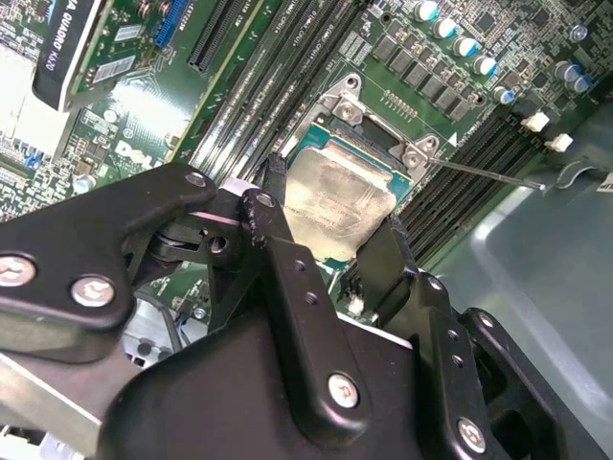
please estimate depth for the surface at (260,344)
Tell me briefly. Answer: 7.0 centimeters.
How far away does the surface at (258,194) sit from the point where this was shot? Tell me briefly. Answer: Somewhere near 11.5 centimeters.
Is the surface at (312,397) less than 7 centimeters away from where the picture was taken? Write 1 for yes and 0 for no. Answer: 1
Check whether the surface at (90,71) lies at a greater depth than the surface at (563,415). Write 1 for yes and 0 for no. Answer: 1
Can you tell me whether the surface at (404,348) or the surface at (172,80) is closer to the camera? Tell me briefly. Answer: the surface at (404,348)
